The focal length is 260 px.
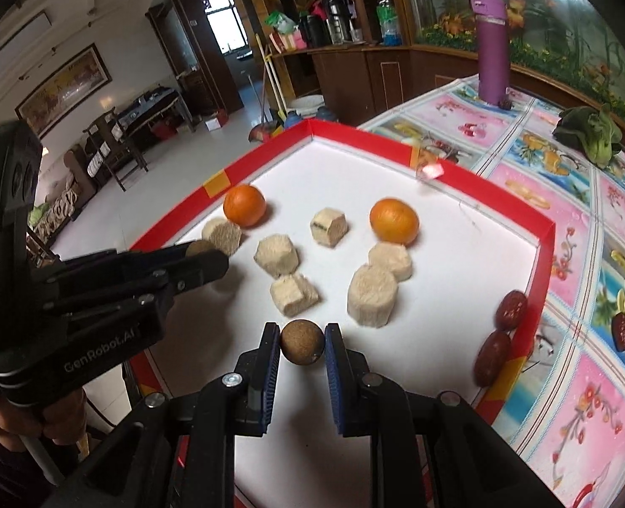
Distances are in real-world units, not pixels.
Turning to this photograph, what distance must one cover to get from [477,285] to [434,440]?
4.33 inches

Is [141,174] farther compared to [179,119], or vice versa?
[179,119]

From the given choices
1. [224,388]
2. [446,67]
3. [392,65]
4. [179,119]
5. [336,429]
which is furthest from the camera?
[179,119]

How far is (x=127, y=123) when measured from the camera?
7.469 ft

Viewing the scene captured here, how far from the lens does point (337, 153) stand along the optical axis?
0.246 meters

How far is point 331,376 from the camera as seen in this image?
90 millimetres

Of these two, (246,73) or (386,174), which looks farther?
(246,73)

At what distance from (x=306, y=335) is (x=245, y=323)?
5.5 centimetres

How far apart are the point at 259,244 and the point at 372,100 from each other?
4.635 ft

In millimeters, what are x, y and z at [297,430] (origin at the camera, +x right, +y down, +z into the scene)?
(-6, 88, 108)

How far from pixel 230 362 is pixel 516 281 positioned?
7.43 inches

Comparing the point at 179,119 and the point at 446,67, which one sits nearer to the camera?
the point at 446,67

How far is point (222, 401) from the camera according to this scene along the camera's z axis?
0.211 feet

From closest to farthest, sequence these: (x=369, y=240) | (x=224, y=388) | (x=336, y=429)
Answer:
(x=224, y=388) < (x=336, y=429) < (x=369, y=240)

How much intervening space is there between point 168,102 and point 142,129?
732mm

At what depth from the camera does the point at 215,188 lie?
219 mm

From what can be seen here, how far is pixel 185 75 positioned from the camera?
2.930 metres

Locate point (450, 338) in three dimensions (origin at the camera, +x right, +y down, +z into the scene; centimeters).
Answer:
(7.6, 4.5, 12.2)

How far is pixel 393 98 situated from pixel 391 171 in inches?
51.91

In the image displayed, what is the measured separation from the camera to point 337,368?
8.6cm

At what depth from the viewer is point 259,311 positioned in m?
0.153

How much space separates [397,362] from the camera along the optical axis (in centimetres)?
12.1

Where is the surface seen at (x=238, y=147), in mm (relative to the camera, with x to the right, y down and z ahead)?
(-660, -969, 2142)
